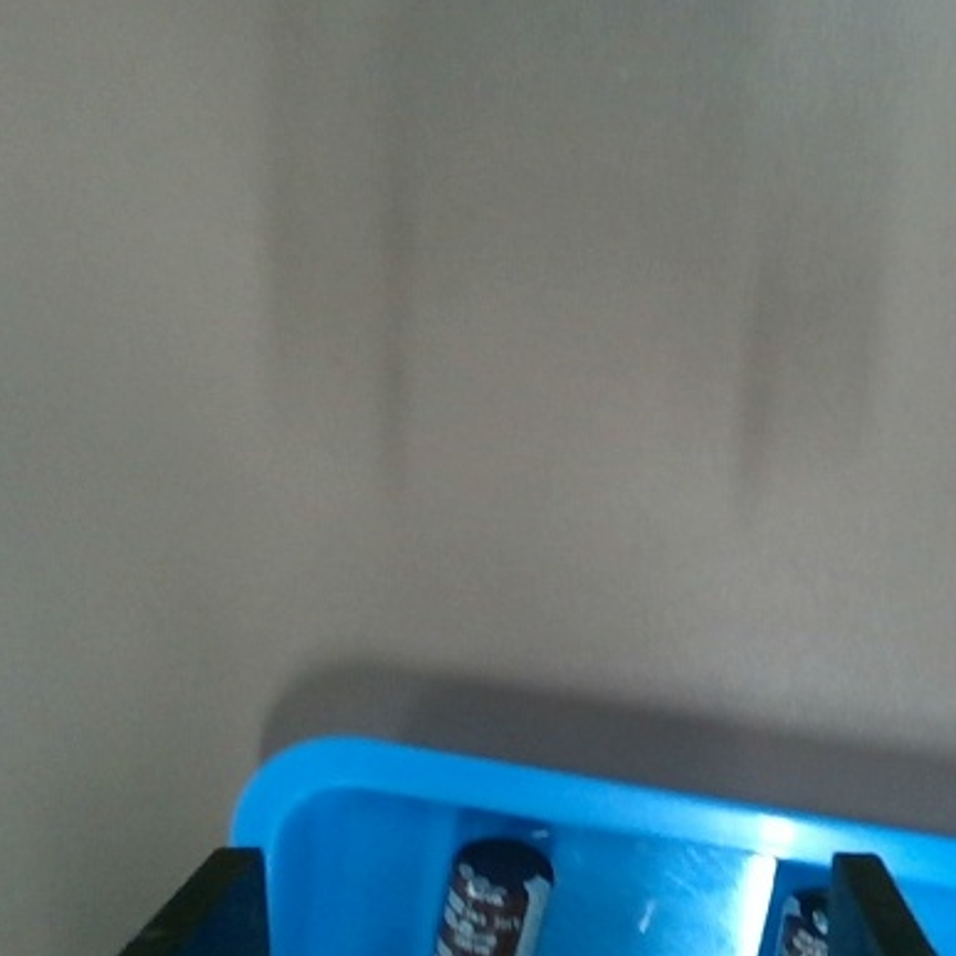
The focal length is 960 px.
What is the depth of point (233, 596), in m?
0.28
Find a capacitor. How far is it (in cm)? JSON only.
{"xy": [497, 888], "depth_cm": 26.3}
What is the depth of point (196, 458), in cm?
27.6
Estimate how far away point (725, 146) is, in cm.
24.3
